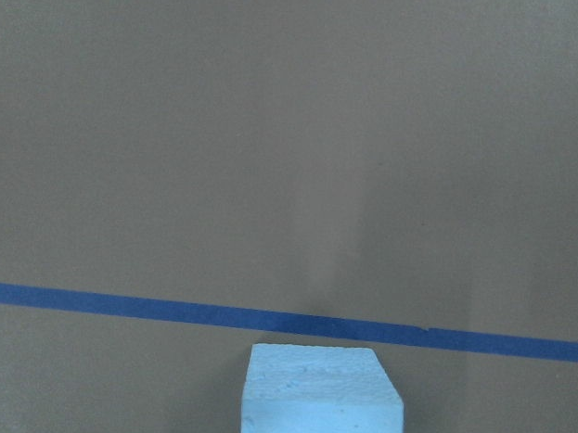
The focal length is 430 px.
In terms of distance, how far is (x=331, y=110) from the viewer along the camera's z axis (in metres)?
0.203

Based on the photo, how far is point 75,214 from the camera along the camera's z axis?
0.204 meters

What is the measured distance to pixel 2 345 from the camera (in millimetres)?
207

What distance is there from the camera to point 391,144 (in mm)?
205

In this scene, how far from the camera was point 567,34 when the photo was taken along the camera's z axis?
203mm

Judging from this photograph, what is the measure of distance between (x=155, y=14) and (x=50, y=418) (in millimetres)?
201

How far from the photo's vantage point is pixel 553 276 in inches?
8.25

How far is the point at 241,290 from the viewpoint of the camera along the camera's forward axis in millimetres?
207

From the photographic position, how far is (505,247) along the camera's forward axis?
208 mm

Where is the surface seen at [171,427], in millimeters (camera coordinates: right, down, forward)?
(-58, 104, 210)

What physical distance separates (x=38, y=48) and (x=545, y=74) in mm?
238

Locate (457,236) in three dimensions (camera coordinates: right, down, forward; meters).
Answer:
(0.081, 0.010, 0.208)

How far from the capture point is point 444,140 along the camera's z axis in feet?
0.673

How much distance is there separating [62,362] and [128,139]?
0.113m

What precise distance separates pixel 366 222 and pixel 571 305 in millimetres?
110

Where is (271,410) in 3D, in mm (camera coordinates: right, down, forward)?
(-6, 69, 152)

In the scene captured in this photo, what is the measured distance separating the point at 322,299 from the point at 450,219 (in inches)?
2.85

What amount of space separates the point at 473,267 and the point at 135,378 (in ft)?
0.567
